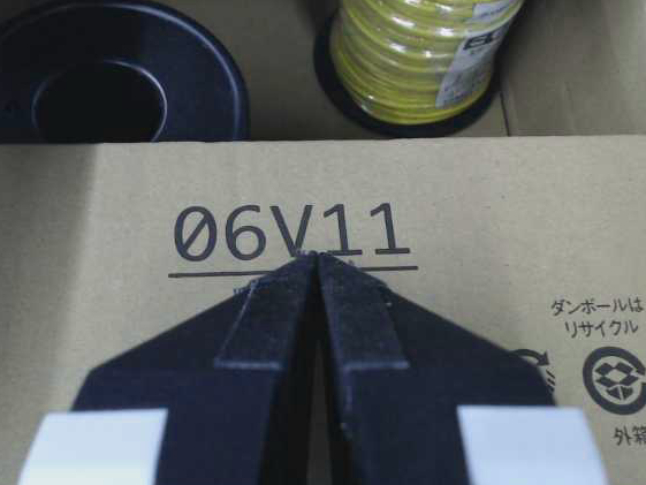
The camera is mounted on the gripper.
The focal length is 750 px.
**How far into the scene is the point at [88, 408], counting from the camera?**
About 3.3 in.

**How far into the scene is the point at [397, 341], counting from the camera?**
About 4.1 in.

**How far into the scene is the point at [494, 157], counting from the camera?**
About 8.2 in.

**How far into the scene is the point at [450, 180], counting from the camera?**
About 8.0 in.

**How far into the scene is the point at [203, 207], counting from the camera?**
About 7.5 in.

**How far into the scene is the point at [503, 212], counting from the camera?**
About 7.8 in.

